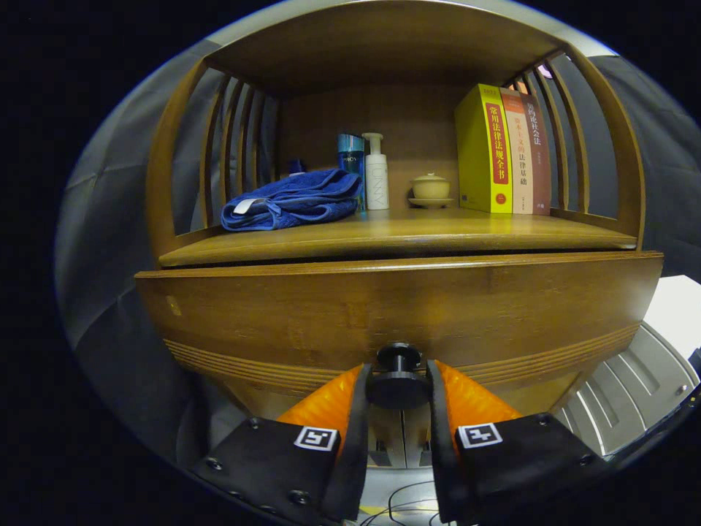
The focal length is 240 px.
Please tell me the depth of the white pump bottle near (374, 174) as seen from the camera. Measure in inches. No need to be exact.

about 18 inches

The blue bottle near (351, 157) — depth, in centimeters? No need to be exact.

about 44 centimeters

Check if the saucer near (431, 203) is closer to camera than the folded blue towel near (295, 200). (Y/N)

N

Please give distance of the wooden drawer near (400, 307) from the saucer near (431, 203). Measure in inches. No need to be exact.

about 14 inches

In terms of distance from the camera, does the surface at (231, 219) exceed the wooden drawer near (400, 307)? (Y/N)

Y

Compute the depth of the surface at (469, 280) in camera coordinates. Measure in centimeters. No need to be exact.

about 12 centimeters

